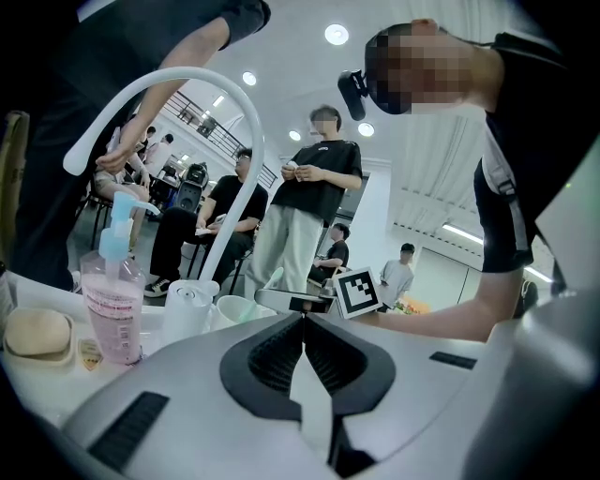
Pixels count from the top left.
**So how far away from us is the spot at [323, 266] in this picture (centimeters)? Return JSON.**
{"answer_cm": 169.3}

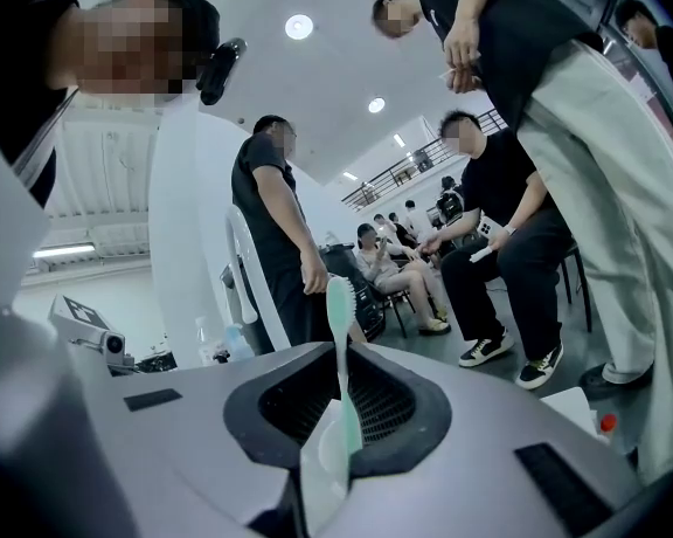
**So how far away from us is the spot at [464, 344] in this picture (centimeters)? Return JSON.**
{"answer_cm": 92.2}

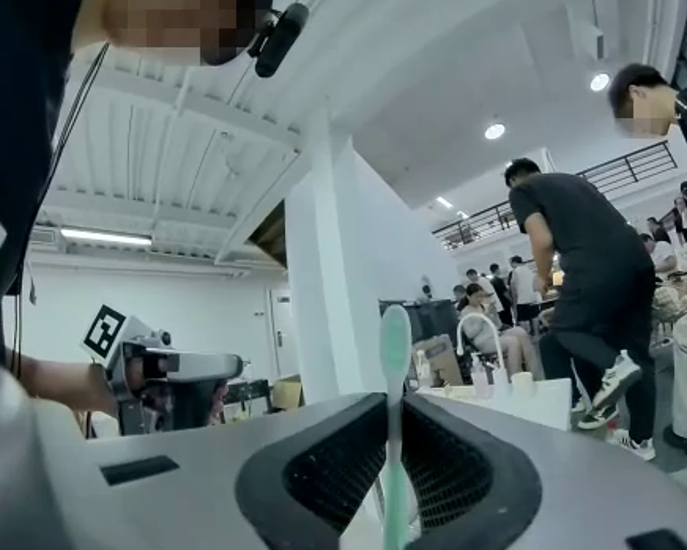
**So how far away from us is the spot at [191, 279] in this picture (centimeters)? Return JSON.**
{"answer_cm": 411.8}

